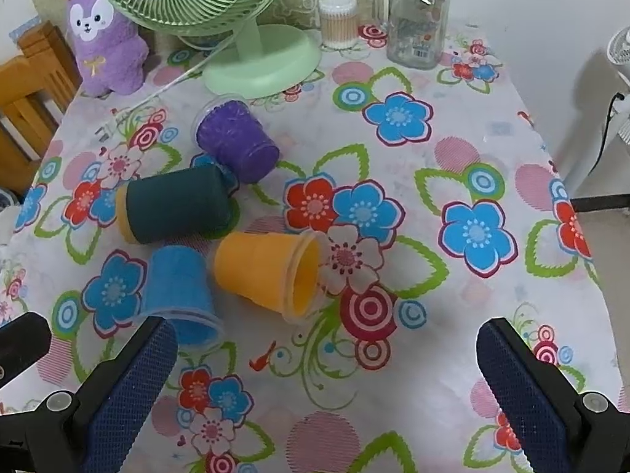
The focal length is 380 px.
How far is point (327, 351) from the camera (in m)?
0.303
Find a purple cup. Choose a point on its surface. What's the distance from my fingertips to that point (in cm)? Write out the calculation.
Where the fingertips would meet: at (329, 319), depth ≈ 12.9 cm
Purple cup: at (228, 131), depth ≈ 36.9 cm
Ahead = object depth − fingertip depth = 36.9 − 12.9 = 24.0 cm
Right of the fingertips ≈ -10.0 cm
Down from the fingertips ≈ -12.1 cm
Straight-line distance = √(ahead² + right² + down²) = √(24.0² + (-10.0)² + (-12.1)²) = 28.7 cm
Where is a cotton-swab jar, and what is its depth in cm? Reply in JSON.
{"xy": [337, 8], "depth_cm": 47.3}
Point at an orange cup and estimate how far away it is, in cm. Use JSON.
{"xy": [272, 270], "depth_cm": 27.8}
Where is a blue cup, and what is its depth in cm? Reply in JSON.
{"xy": [176, 289], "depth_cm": 27.7}
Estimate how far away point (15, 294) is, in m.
0.349
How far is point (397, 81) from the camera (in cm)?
47.9
